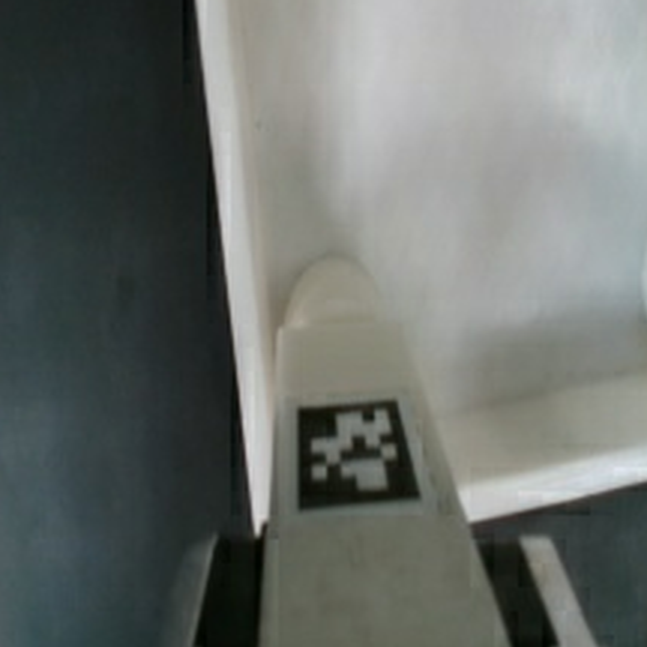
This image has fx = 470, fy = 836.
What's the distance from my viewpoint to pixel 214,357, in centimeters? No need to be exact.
Its depth is about 15 cm.
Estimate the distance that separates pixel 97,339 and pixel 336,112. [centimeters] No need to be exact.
approx 8 cm
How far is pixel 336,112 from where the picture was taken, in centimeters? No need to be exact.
About 14 cm.
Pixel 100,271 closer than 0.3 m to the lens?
yes
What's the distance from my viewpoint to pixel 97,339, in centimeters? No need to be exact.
It's about 15 cm away.
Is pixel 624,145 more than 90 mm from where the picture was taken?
yes
